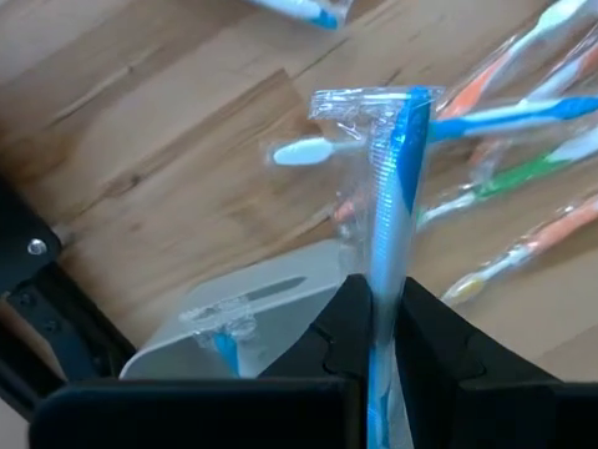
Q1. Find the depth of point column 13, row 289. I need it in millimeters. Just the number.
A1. 254

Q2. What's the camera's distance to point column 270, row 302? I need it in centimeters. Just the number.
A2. 18.5

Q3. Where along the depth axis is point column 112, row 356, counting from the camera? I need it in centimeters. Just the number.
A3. 26.7

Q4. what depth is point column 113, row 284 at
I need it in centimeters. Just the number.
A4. 27.3

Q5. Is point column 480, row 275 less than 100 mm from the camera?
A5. no

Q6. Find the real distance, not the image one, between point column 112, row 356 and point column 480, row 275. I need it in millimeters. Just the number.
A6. 248

